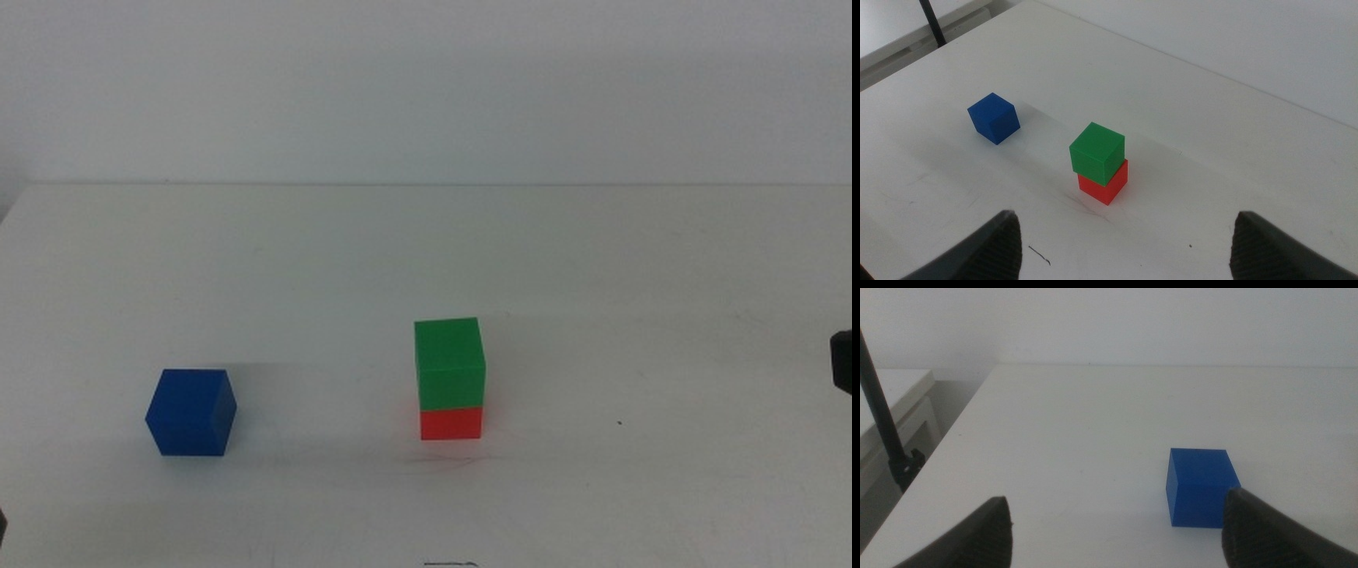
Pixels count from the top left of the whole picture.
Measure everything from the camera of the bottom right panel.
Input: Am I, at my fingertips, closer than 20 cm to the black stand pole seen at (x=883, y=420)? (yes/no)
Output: No.
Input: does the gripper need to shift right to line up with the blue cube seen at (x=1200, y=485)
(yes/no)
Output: Yes.
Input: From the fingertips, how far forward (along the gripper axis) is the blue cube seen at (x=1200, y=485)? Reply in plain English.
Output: Looking down the gripper's axis, the fingertips are behind the blue cube seen at (x=1200, y=485) by 15 cm.
